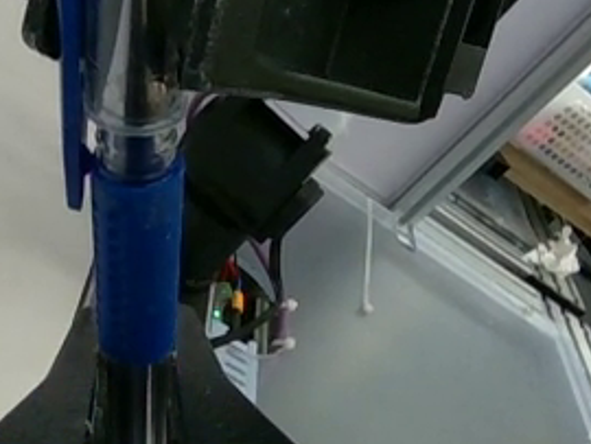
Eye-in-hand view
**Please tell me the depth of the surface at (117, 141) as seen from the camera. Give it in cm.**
Looks like 8.3 centimetres.

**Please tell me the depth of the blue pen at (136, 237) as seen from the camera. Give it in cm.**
Looks like 8.8 centimetres.

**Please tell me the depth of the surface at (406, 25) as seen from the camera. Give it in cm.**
Looks like 14.1 centimetres.

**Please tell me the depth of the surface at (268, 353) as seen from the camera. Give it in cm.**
Looks like 60.2 centimetres.

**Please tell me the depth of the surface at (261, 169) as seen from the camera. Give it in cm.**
Looks like 51.0 centimetres.

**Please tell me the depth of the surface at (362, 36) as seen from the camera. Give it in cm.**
Looks like 13.7 centimetres.

